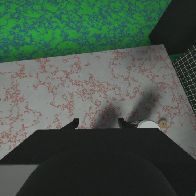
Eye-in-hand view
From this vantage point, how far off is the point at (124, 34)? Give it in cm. The point at (124, 34) sits about 128.8 cm away.
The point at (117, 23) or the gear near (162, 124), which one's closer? Closer: the gear near (162, 124)
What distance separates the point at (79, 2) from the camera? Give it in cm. 137.7 cm from the camera.
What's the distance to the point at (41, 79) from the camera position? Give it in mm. Its depth is about 390 mm.
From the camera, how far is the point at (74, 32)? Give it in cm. Somewhere near 123.5 cm.
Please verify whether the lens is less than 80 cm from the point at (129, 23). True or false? false
